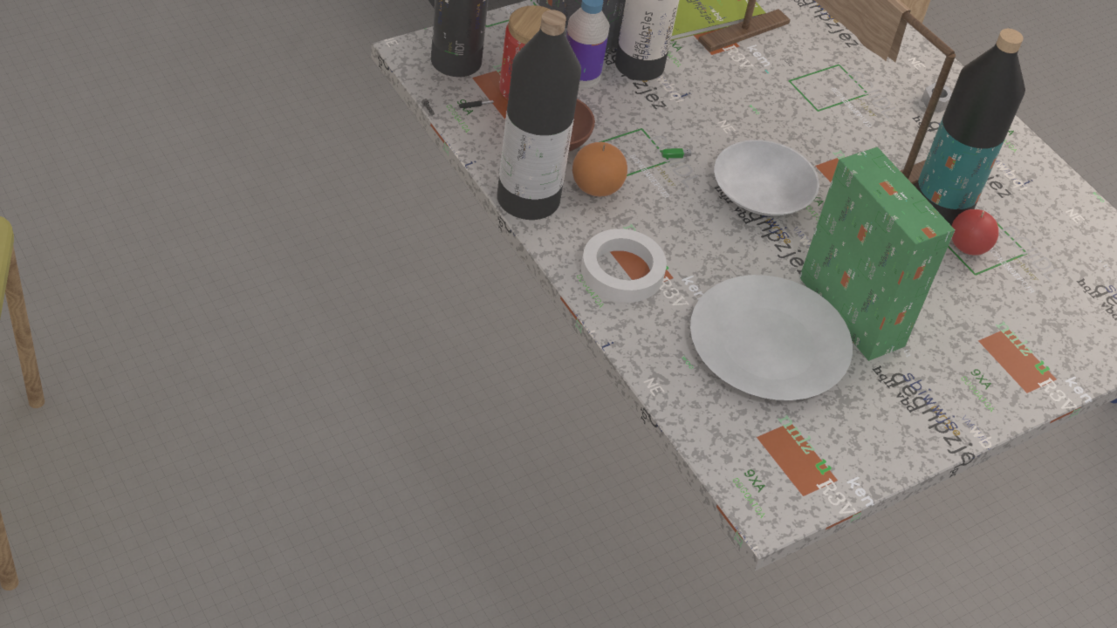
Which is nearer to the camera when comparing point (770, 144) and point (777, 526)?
point (777, 526)

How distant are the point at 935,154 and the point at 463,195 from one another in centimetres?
138.0

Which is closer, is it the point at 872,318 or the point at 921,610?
the point at 872,318

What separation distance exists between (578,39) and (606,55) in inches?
5.09

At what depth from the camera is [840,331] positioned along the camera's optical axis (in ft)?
6.85

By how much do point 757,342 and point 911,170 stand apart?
0.41 m

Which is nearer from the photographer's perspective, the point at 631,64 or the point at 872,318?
the point at 872,318

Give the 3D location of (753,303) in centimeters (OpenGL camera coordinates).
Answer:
(25.7, 1.3, -211.7)

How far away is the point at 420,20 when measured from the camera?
3747 millimetres

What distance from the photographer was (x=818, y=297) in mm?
2121

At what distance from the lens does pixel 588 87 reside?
2375mm

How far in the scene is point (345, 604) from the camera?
2706 mm

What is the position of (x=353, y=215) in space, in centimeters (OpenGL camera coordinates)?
(-42.1, 20.2, -330.6)

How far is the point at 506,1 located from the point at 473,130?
161.9 centimetres

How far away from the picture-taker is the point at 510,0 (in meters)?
3.83

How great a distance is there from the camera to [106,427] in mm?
2888

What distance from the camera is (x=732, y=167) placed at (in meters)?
2.28
